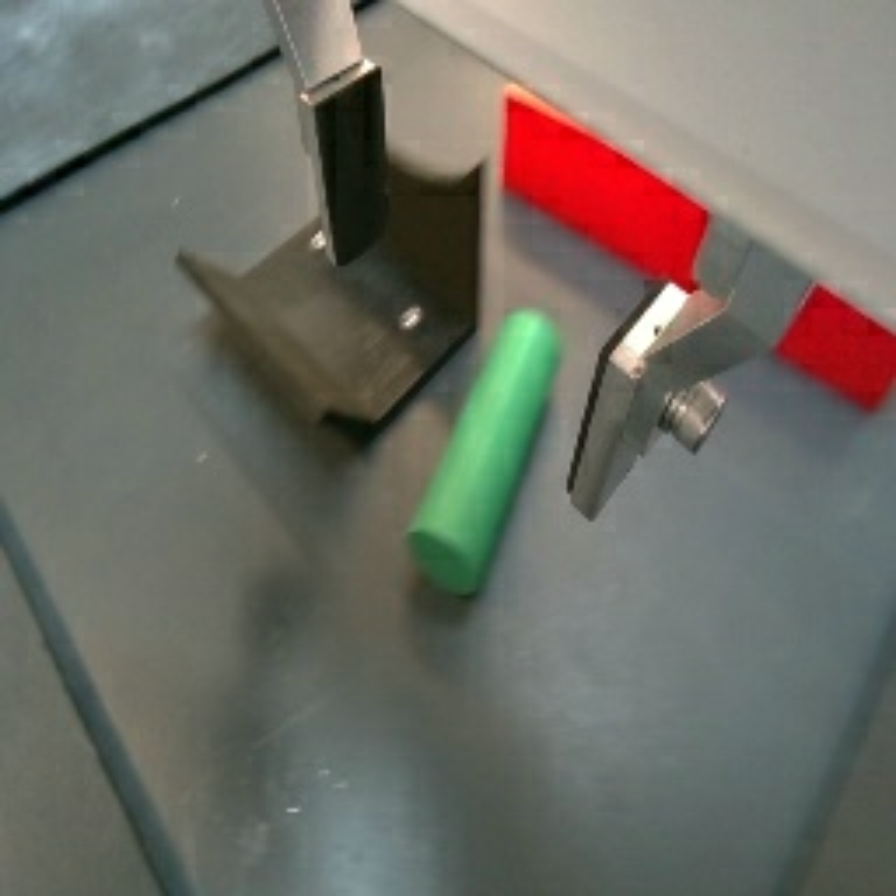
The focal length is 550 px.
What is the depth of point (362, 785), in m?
0.196
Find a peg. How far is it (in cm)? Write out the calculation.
Location: (488, 449)
Opposite edges: (454, 437), (526, 464)
Size in the image = √((526 − 454)² + (464 − 437)²) = 77 px
Real size ≈ 3.3 cm
Depth = focal length × real size / size in the image = 550 × 3.3 / 77 = 23.6 cm
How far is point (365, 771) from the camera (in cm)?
19.8
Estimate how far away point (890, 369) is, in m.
0.248
